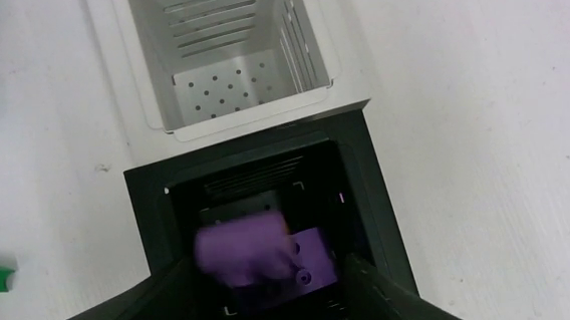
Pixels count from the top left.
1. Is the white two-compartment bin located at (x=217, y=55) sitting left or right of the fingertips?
Relative to the end effector, the white two-compartment bin falls on the left.
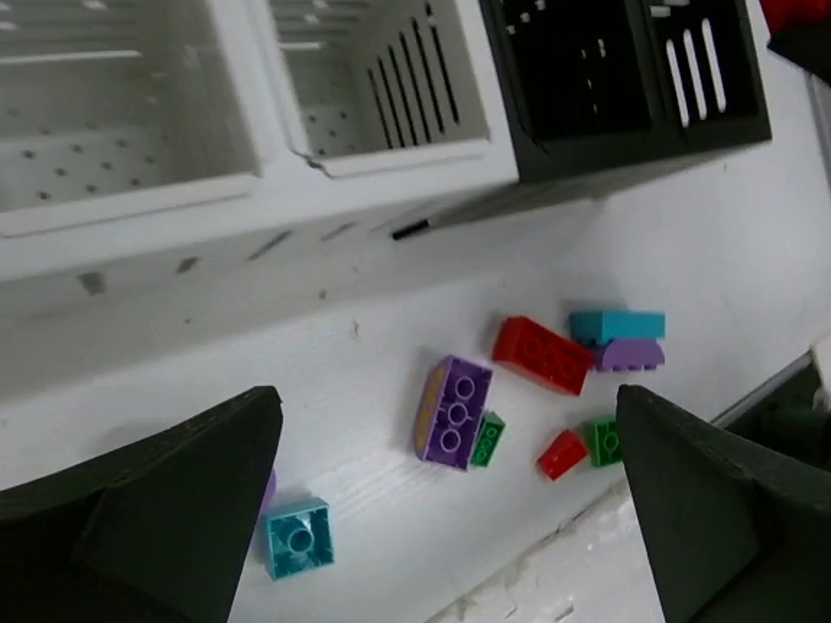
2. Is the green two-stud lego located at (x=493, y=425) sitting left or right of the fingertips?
Relative to the end effector, the green two-stud lego located at (x=493, y=425) falls on the right.
